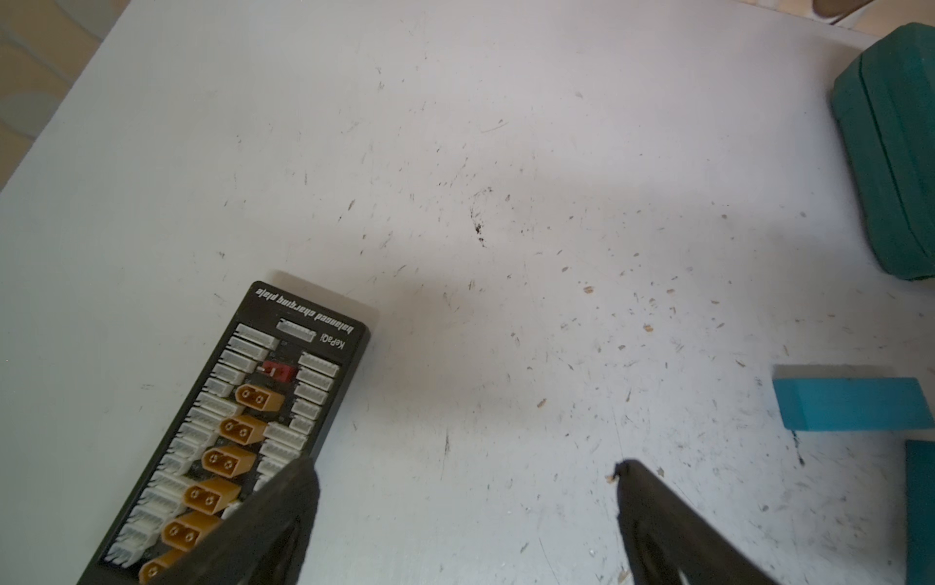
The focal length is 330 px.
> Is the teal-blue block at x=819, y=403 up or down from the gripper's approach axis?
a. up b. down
b.
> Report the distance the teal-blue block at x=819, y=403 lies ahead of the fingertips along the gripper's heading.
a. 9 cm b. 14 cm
a.
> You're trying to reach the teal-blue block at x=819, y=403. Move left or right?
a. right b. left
a.
